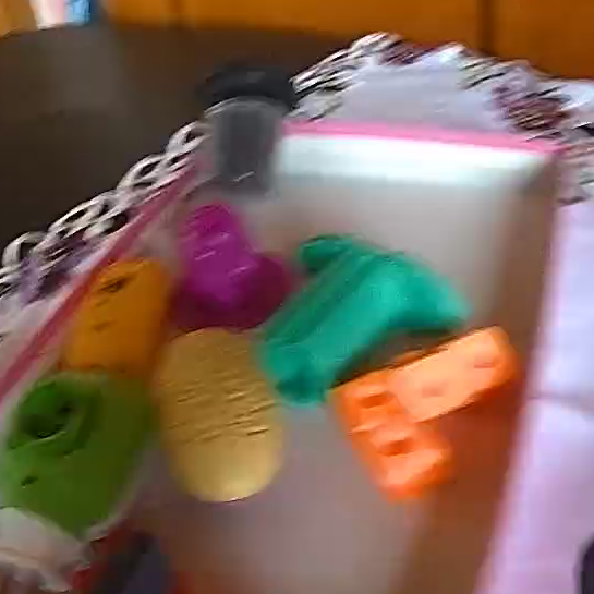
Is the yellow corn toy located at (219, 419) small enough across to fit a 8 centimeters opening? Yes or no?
yes
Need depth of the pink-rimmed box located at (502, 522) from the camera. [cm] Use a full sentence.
The pink-rimmed box located at (502, 522) lies at roughly 20.3 centimeters from the camera.
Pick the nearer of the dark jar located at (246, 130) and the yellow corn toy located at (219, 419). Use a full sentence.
Between the dark jar located at (246, 130) and the yellow corn toy located at (219, 419), the lens is nearest to the yellow corn toy.
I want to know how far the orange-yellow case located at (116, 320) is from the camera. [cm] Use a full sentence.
The depth of the orange-yellow case located at (116, 320) is 24.8 centimeters.
